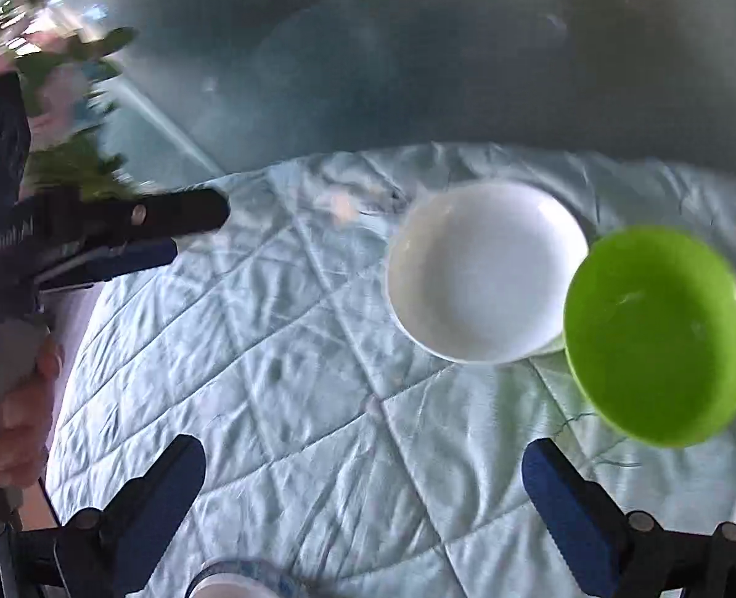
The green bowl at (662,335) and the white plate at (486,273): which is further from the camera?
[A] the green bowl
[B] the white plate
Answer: B
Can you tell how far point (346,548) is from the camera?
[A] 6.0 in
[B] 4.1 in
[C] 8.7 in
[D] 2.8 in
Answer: C
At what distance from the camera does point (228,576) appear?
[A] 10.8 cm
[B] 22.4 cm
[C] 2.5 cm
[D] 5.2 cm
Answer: B
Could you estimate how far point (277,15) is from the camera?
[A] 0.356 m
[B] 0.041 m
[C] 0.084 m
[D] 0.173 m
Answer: A
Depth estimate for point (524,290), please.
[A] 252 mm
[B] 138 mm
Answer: A
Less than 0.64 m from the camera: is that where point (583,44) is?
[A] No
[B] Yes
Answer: B
